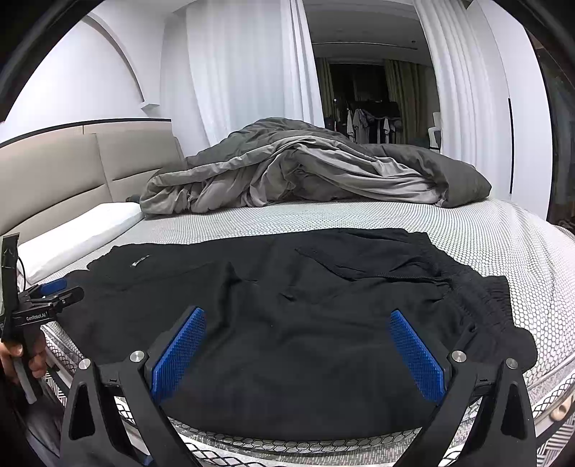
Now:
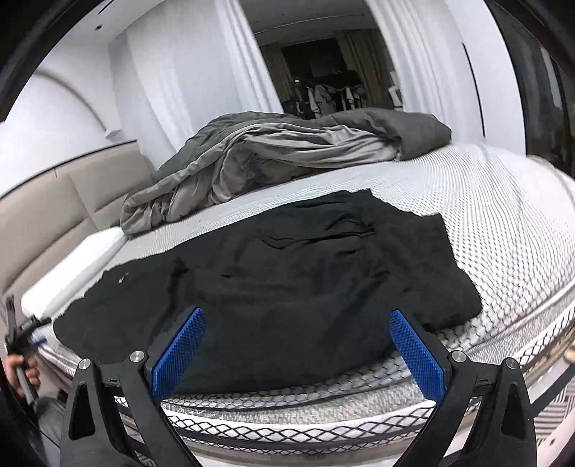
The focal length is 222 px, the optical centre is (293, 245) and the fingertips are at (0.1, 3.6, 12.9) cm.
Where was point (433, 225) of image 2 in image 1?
[499, 287]
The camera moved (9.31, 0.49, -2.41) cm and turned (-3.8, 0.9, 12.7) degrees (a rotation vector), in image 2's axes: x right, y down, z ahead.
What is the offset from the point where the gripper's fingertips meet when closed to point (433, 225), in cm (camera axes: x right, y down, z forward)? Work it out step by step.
Same point in image 1: (499, 287)
Lens distortion: too large to triangulate
Depth by eye ≈ 19.8 cm
Right of the camera ≈ 14.7 cm
Down from the camera ≈ -2.1 cm
Offset = (right, down, depth) − fingertips = (14.7, -2.1, 19.8) − (0.1, 3.6, 12.9) = (14.6, -5.7, 6.9) cm
Would closing now pinch that exact spot? no
